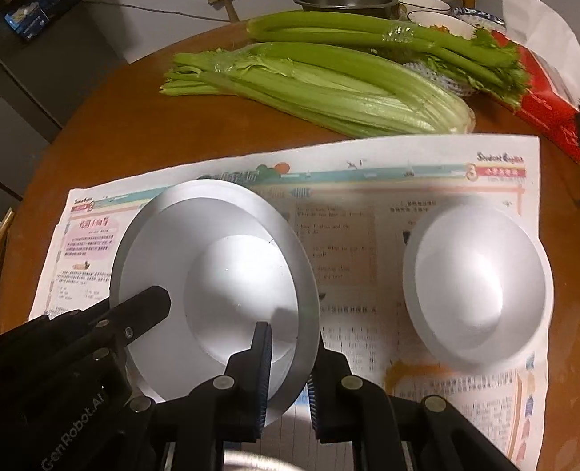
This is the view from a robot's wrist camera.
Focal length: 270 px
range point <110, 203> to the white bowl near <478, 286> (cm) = 37.5
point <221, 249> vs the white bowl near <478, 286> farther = white bowl near <478, 286>
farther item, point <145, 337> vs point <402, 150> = point <402, 150>
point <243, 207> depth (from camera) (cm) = 10.0
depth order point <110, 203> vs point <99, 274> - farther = point <110, 203>
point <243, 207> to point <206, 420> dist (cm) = 7.3
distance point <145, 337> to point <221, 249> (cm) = 6.3
